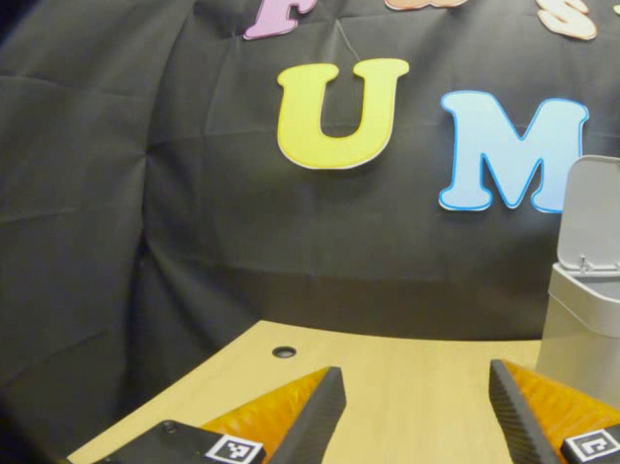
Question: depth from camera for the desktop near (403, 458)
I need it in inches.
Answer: 13.2

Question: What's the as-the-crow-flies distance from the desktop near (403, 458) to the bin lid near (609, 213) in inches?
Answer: 22.2

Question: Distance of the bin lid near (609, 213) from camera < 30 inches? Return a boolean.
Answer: True

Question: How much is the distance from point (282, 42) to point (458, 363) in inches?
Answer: 40.5

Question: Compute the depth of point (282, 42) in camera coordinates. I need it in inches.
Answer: 29.2

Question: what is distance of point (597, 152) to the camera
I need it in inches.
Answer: 19.3

